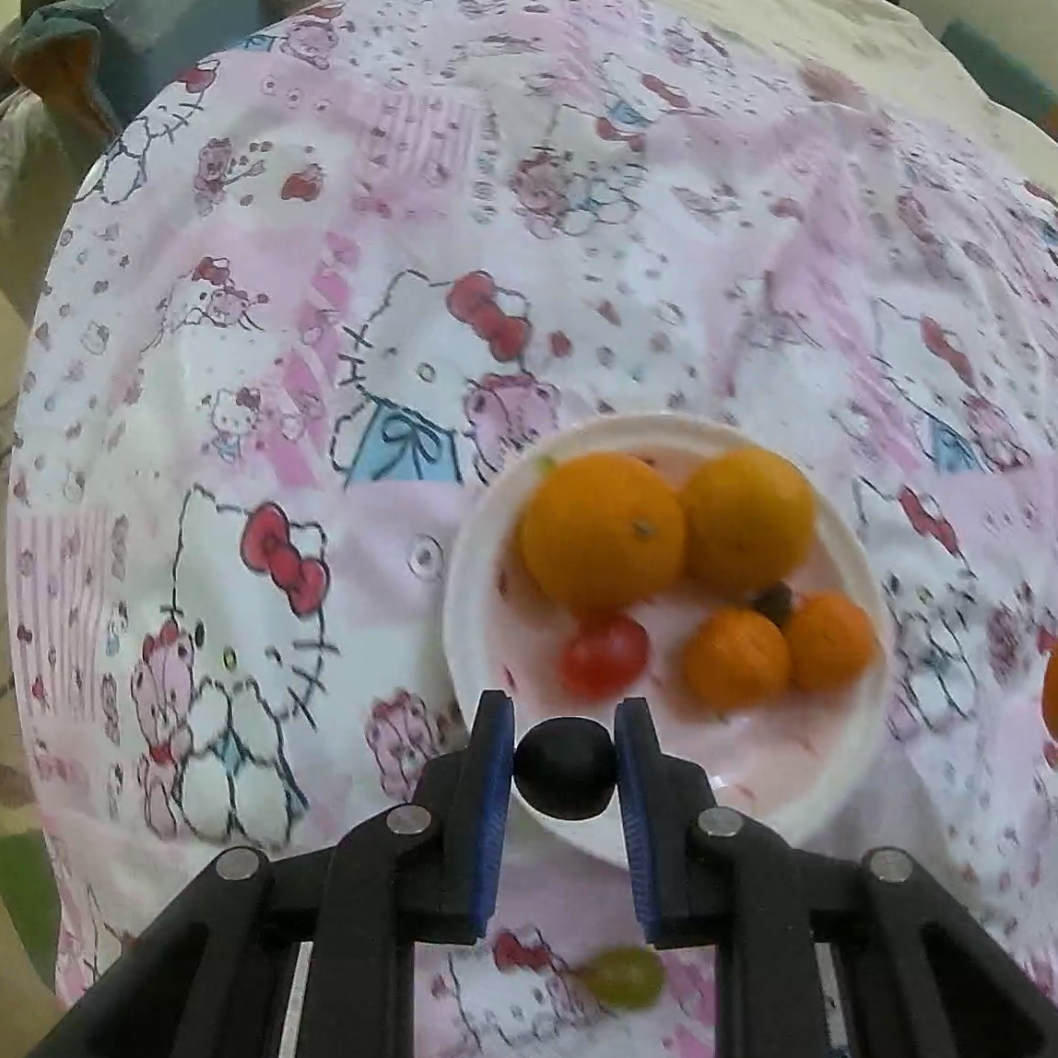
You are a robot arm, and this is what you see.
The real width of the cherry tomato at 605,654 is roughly 33 millimeters.
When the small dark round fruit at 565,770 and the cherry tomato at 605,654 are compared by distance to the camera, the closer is the small dark round fruit.
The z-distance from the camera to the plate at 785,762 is 221 millimeters.
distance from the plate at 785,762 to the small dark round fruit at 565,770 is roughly 157 millimeters
